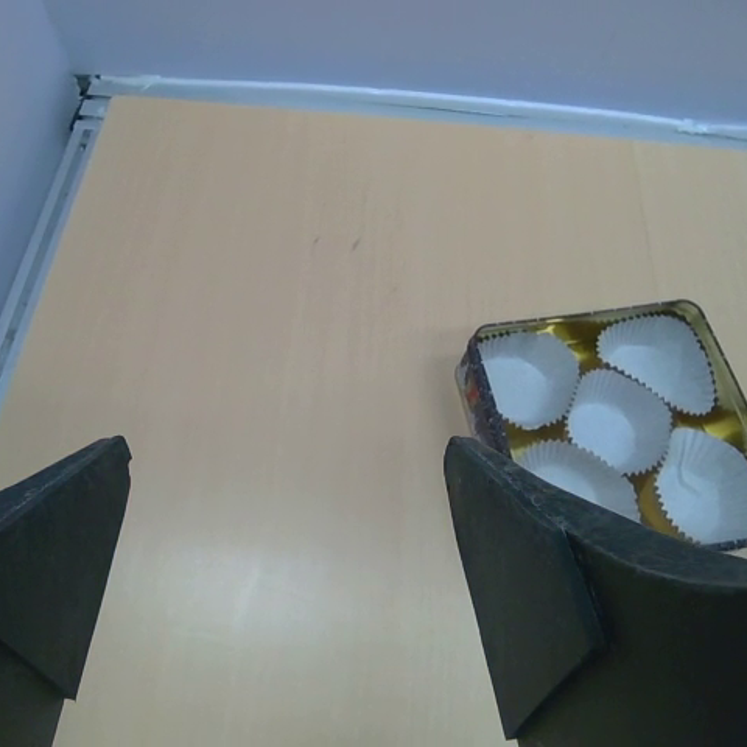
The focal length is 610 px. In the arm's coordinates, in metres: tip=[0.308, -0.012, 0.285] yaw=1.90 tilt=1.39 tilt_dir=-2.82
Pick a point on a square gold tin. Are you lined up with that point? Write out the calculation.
Square gold tin: pixel (730, 420)
Where the gripper would land if lowered vertically: (300, 610)
Error right in the image ≈ 0.294 m
Error up in the image ≈ 0.114 m
Image right, in the arm's axes = (cos(yaw), sin(yaw)) = (cos(1.90), sin(1.90)) = (-0.323, 0.946)
Image up, in the arm's axes = (-sin(yaw), cos(yaw)) = (-0.946, -0.323)
Move = error right × image right + error up × image up = 0.294 × (-0.323, 0.946) + 0.114 × (-0.946, -0.323) = (-0.203, 0.241) m
Goal = tip + move = (0.308, -0.012) + (-0.203, 0.241) = (0.105, 0.229) m
Length of the move = √((-0.203)² + 0.241²) = 0.315 m
Lined up (within 0.02 m)? 0.315 ≥ 0.02, so no
